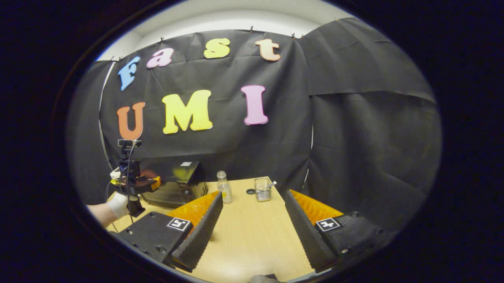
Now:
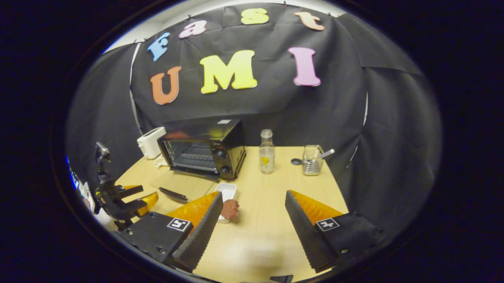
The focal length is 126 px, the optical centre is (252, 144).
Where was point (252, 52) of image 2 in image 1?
[209, 92]
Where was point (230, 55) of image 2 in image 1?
[189, 95]
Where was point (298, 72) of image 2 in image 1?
[248, 112]
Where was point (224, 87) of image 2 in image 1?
[183, 128]
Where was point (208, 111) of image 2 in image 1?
[170, 150]
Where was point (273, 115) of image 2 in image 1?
[227, 153]
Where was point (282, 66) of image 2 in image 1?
[235, 106]
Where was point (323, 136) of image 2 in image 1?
[274, 165]
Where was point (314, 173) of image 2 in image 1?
[266, 199]
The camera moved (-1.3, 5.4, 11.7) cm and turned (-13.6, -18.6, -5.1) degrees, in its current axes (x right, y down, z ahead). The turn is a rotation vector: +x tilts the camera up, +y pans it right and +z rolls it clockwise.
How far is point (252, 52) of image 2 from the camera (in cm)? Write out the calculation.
Match in image 1: (209, 92)
Lens distortion: too large to triangulate
Depth by eye ≈ 56.5 cm
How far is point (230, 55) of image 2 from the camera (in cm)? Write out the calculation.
Match in image 1: (189, 95)
Lens distortion: too large to triangulate
Depth by eye ≈ 58.0 cm
